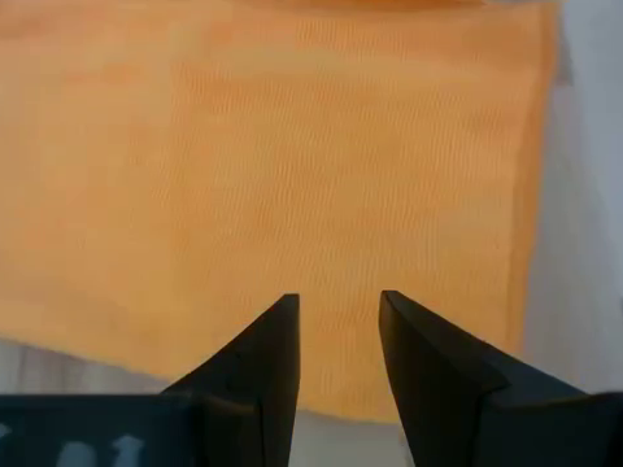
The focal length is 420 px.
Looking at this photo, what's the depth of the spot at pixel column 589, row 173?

It's 18.8 cm away.

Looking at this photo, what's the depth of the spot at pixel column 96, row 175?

It's 20.0 cm away.

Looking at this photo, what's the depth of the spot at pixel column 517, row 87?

It's 20.1 cm away.

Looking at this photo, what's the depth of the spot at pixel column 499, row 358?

It's 6.9 cm away.

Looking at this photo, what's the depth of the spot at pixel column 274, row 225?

It's 18.8 cm away.

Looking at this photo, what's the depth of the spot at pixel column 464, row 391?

It's 6.2 cm away.

